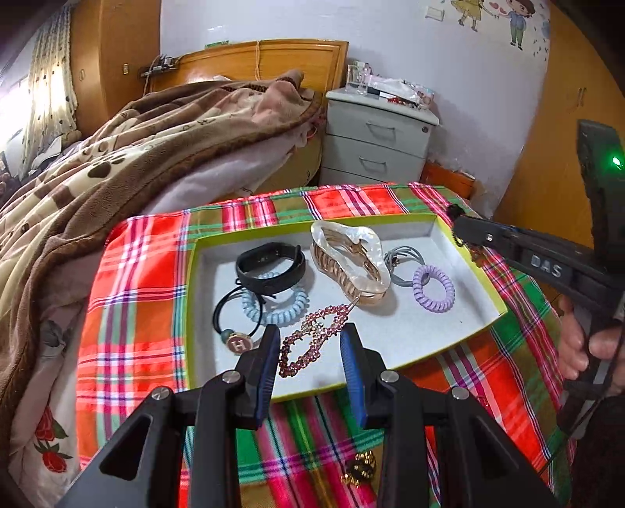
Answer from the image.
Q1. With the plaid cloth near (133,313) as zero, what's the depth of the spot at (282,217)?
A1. 10.1 cm.

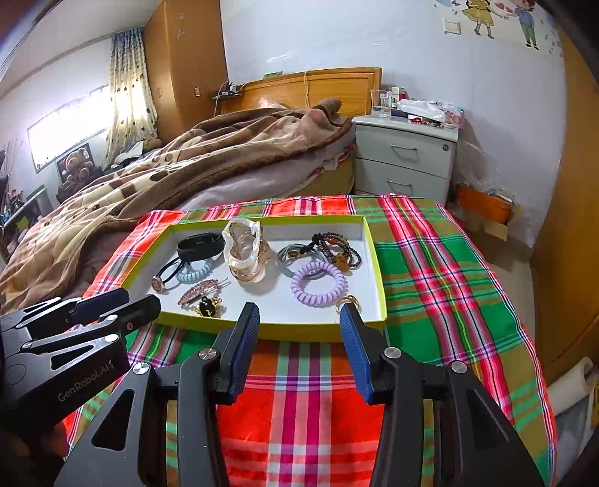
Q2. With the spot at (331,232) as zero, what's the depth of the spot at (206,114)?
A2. 137.1 cm.

